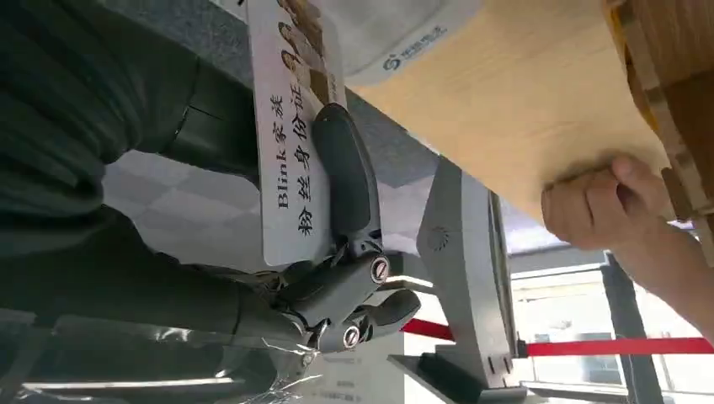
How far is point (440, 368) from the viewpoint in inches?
46.18

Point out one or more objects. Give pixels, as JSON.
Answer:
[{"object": "red tape", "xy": [606, 345]}, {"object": "card", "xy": [295, 126]}, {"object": "stand", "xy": [464, 278]}, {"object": "desk", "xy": [505, 110]}]
